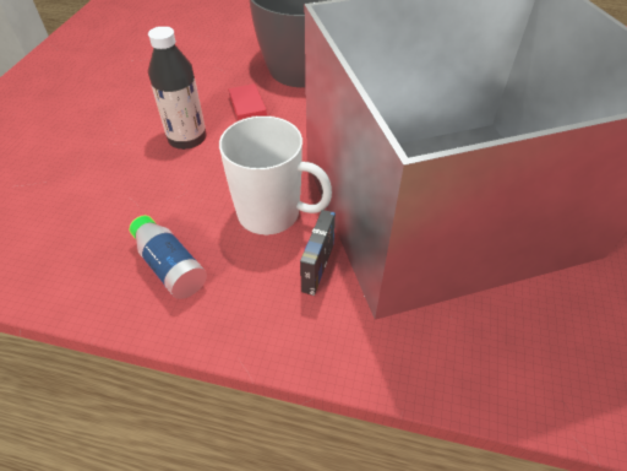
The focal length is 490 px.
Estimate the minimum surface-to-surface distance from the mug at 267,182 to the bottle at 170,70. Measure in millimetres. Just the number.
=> 125
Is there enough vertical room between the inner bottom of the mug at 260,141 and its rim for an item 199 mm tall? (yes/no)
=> No.
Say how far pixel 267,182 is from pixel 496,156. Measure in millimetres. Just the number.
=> 244
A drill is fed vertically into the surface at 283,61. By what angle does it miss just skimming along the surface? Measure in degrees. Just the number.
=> 12
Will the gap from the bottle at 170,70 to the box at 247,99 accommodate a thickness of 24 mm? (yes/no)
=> Yes.
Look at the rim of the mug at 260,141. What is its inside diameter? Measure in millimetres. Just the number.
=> 89
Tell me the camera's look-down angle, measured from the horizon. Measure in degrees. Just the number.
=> 50
